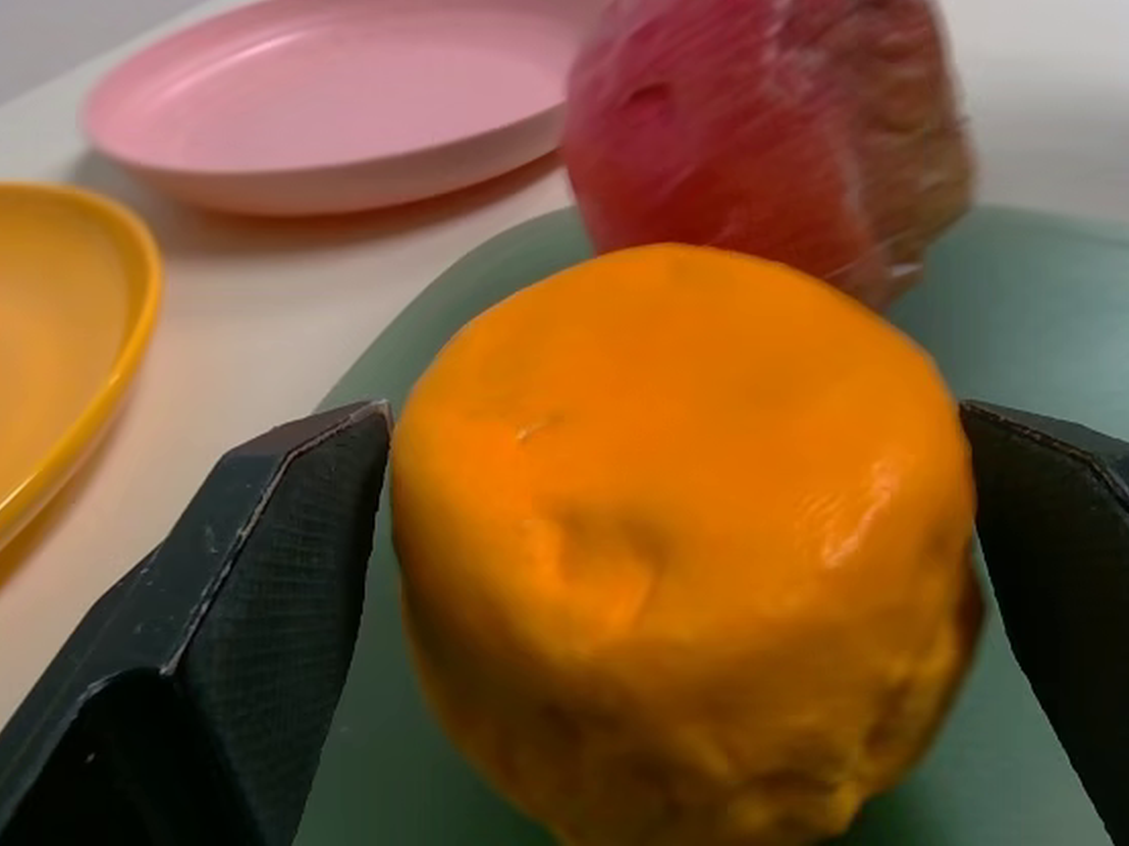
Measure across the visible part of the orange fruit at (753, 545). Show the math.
Physical size ≈ 5.6 cm
Endpoints: (396, 545), (973, 545)
Size in the image = 973 - 396 = 577 px
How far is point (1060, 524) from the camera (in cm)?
7.6
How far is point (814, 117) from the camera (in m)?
0.12
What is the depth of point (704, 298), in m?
0.09
